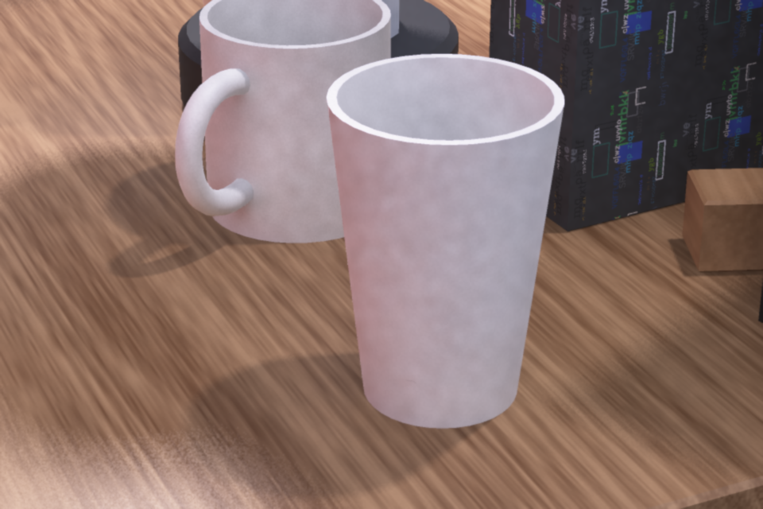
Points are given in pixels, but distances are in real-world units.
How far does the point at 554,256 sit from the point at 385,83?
5.36 inches

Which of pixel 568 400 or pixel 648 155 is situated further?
pixel 648 155

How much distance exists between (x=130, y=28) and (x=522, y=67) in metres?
0.38

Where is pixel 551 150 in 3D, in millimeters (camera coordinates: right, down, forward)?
(52, -32, 566)

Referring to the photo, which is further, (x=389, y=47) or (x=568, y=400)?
(x=389, y=47)

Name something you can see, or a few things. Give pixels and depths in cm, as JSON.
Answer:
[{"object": "cup", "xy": [443, 227], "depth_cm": 55.7}]

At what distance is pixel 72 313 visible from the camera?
2.189 ft

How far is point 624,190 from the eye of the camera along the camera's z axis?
731 millimetres

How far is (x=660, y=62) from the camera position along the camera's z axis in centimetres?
71.3

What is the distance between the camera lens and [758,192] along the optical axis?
0.69 meters

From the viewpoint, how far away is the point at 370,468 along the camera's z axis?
579mm

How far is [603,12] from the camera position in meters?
0.69

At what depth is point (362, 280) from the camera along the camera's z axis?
0.58 meters

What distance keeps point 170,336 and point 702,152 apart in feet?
0.77

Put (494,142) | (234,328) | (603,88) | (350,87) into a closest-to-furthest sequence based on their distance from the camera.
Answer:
(494,142)
(350,87)
(234,328)
(603,88)

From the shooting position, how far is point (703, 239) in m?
0.69

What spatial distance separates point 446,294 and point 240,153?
163 millimetres

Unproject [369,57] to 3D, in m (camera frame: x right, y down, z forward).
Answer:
(-0.005, -0.074, 0.697)
